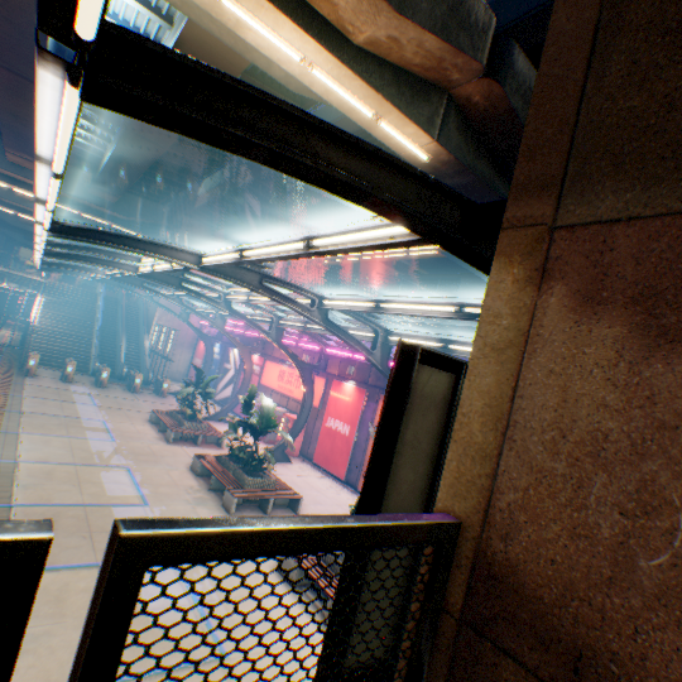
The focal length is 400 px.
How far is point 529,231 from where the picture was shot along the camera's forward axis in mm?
1664

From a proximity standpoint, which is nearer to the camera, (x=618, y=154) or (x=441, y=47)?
(x=618, y=154)

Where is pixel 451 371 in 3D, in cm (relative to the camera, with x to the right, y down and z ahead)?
(79, 22, 299)

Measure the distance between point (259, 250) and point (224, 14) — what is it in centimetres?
635

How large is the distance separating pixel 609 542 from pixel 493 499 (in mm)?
363

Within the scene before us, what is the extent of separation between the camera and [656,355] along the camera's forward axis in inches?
49.8

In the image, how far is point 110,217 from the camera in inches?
1343

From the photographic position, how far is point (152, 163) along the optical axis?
2257 centimetres

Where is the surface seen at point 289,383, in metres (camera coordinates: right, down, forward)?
(-3.11, 2.50, 23.88)

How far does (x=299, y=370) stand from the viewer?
1994cm

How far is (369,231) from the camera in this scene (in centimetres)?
488

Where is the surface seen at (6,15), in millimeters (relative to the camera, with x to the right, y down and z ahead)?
(-11298, -10982, 12792)

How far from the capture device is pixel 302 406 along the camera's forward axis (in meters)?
20.4

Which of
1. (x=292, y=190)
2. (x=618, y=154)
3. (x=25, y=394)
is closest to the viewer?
(x=618, y=154)

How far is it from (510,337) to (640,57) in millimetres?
1095

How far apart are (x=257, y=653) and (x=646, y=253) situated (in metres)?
8.62

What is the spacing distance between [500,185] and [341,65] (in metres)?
7.21

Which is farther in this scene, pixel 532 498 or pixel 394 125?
pixel 394 125

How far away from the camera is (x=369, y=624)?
109 inches

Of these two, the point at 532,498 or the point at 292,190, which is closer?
the point at 532,498

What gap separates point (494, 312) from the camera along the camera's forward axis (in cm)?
170

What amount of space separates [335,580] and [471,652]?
8.88 meters

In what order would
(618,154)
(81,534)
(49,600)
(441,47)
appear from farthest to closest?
(441,47), (81,534), (49,600), (618,154)
